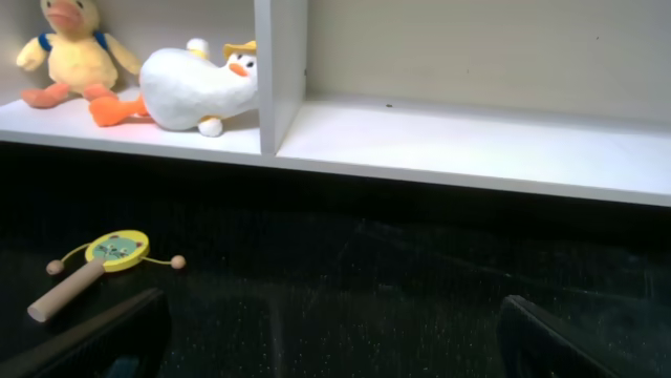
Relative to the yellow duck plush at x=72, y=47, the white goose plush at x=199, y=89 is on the right in the image.
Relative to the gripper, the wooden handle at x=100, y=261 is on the left.
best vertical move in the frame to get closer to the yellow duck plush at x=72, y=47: up
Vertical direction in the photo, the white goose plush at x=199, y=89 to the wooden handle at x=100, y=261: down.
